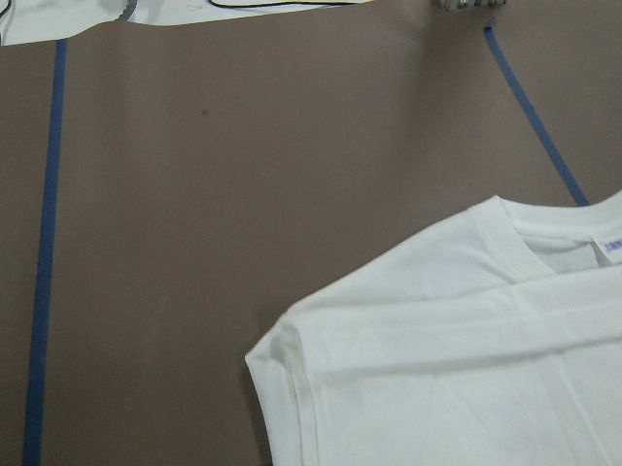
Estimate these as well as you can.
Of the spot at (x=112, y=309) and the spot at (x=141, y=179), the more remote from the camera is the spot at (x=141, y=179).
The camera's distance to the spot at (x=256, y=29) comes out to 433 millimeters.
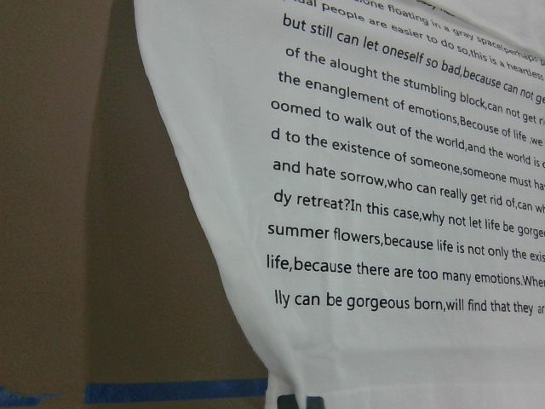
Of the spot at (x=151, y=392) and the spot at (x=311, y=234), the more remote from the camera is the spot at (x=311, y=234).
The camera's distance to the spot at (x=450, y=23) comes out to 362 millimeters.
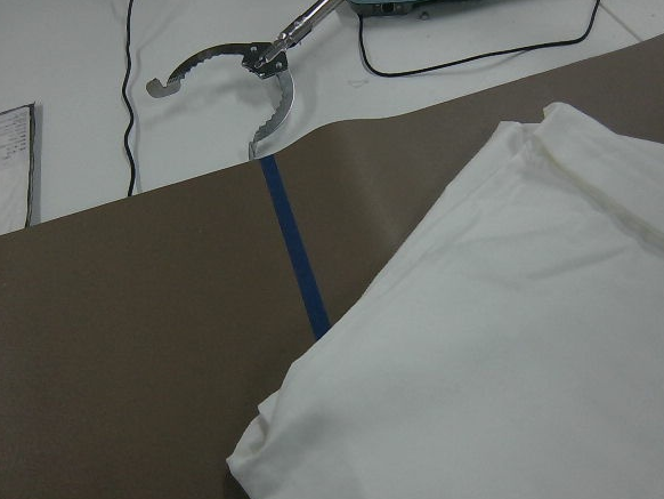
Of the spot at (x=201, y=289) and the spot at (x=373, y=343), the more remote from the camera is the spot at (x=201, y=289).
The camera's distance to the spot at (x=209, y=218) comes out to 344 millimeters.
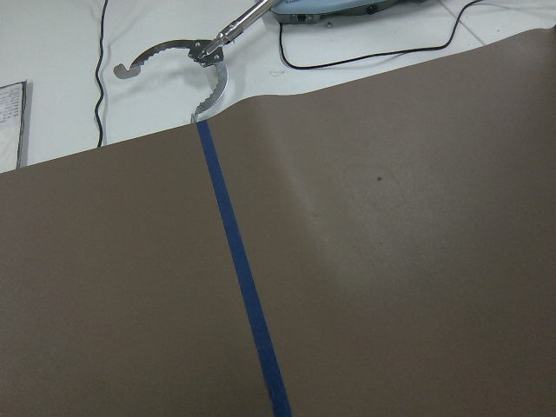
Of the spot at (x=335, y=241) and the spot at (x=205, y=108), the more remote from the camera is the spot at (x=205, y=108).
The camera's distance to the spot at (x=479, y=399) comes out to 224 millimeters.
